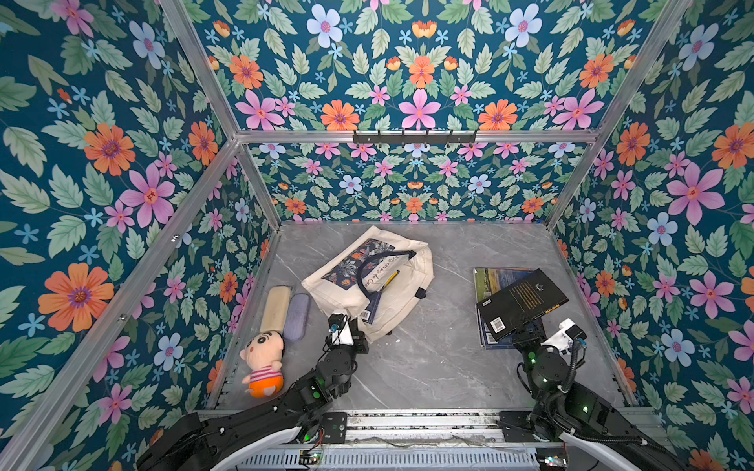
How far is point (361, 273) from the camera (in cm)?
90.0
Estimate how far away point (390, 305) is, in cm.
96.5
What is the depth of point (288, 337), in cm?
88.6
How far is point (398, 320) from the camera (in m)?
0.934
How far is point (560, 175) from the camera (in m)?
1.087
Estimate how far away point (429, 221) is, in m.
1.269
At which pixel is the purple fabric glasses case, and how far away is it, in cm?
(298, 306), 94.7 cm
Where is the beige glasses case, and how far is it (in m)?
(274, 315), 0.913 m
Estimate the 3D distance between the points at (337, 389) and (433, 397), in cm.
30.2
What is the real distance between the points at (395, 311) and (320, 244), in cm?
43.2
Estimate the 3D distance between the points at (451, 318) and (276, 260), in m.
0.691
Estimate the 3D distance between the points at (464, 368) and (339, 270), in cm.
48.4
